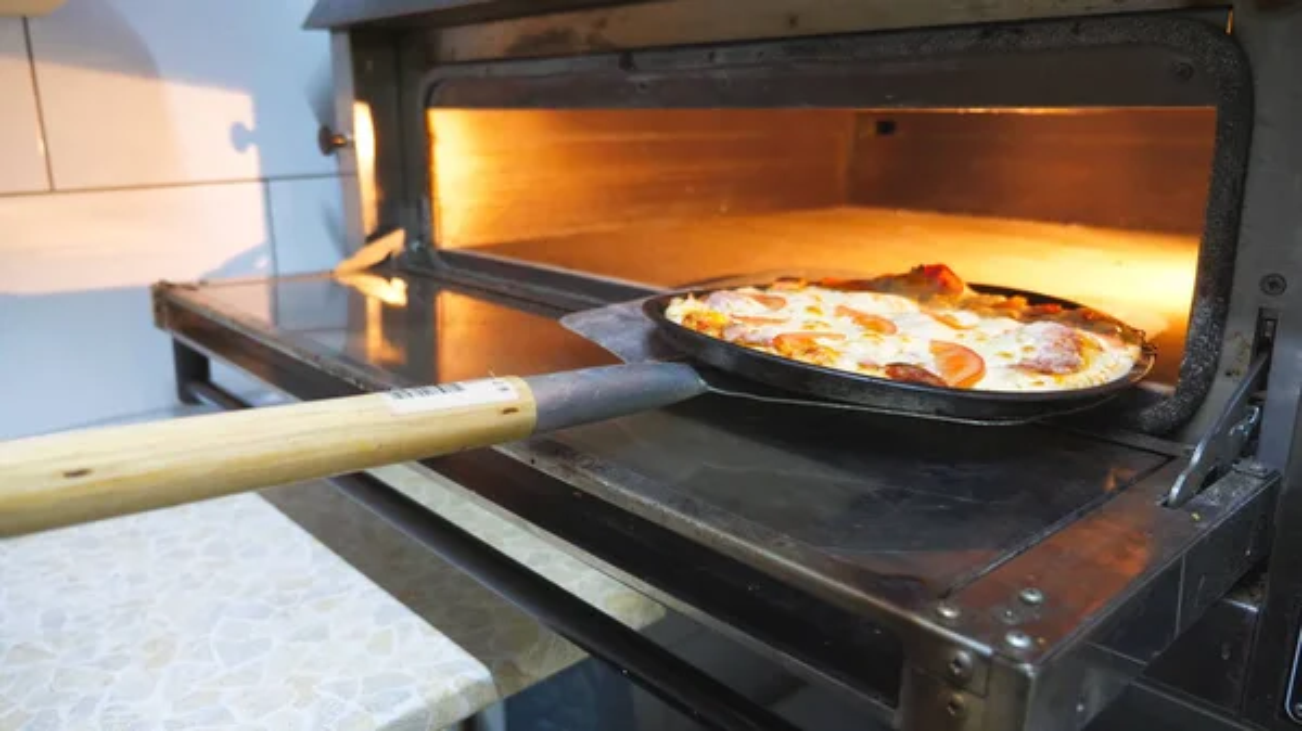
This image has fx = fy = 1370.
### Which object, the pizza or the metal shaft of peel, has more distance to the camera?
pizza

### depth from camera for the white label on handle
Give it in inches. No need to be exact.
25

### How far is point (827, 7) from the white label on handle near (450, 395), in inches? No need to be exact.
15

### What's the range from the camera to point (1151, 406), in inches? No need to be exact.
29

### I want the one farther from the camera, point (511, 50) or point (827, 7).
point (511, 50)

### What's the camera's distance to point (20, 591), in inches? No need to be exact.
35

